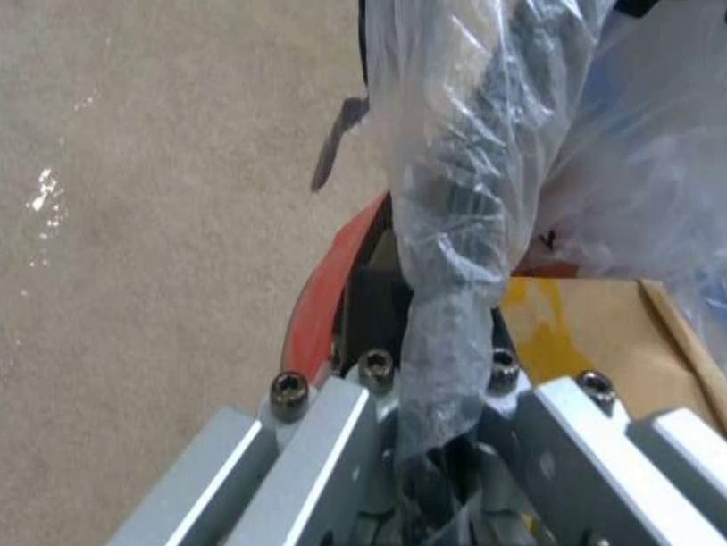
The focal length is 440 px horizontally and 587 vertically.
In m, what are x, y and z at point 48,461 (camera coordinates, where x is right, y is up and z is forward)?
(-0.270, -0.121, 0.377)

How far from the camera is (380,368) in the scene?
0.099m

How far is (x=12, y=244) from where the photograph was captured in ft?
1.395

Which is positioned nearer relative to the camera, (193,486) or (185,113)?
(193,486)

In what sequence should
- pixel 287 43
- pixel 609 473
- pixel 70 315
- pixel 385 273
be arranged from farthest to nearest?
pixel 287 43 → pixel 70 315 → pixel 385 273 → pixel 609 473

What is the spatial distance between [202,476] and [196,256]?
0.457 meters

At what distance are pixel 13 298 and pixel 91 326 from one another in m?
0.068

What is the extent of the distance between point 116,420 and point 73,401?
0.039 meters

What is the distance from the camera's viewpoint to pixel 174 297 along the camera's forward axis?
47.0cm

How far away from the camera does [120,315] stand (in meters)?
0.442

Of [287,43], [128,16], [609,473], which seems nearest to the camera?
[609,473]

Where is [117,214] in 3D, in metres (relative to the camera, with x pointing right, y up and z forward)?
(-0.269, 0.048, 0.477)

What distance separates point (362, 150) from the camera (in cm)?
66.4

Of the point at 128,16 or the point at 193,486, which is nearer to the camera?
the point at 193,486

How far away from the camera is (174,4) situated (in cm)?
61.8

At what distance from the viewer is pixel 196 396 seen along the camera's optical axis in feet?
1.457

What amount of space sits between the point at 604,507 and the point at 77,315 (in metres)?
0.478

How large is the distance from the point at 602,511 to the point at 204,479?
63 millimetres

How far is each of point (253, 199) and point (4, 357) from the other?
0.899 feet

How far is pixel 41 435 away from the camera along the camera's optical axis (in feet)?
1.251

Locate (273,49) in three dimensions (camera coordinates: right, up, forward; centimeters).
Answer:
(-13.8, 25.9, 66.6)

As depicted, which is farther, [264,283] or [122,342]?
[264,283]

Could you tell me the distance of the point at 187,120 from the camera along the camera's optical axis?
1.826 ft
